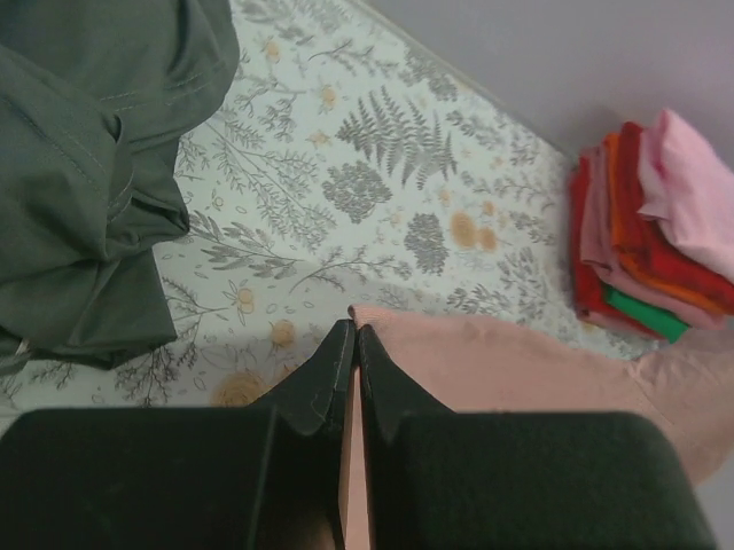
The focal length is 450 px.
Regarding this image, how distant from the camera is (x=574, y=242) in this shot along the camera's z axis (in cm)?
59.2

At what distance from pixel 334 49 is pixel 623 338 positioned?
57.5cm

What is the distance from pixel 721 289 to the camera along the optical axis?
0.525 metres

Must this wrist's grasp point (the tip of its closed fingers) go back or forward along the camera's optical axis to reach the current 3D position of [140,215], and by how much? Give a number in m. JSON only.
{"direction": "forward", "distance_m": 0.078}

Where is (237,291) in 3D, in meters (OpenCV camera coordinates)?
(-0.082, 0.008, 0.307)

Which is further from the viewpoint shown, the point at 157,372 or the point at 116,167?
the point at 157,372

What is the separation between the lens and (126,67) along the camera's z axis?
202mm

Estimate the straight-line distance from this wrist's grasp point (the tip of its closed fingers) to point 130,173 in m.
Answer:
0.126

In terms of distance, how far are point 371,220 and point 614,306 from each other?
1.178ft

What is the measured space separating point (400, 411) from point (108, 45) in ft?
0.687

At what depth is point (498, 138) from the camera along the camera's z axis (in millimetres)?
542

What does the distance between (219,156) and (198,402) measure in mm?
167

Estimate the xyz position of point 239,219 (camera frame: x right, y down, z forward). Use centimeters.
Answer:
(-8.4, -4.2, 31.6)

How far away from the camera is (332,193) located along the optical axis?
0.371 metres

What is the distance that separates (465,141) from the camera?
49.9cm

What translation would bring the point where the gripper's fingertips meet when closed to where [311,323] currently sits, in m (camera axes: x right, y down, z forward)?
(-0.034, 0.015, 0.188)

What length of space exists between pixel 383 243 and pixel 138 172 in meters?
0.226

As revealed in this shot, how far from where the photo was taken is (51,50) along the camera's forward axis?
0.185 metres

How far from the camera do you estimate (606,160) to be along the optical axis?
1.901ft

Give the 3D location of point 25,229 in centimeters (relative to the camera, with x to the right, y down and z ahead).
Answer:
(-12.8, -1.9, 17.1)

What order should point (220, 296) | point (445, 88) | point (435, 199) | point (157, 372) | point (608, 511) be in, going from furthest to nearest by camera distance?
point (445, 88), point (435, 199), point (220, 296), point (157, 372), point (608, 511)

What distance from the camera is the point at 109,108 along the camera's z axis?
19.4 cm

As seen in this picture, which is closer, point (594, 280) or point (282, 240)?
point (282, 240)

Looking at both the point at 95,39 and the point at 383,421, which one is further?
the point at 95,39

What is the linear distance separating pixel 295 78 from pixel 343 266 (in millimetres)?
159

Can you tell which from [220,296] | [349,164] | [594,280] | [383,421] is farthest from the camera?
[594,280]

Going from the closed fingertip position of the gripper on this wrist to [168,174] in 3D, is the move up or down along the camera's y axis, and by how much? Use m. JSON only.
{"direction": "up", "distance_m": 0.071}
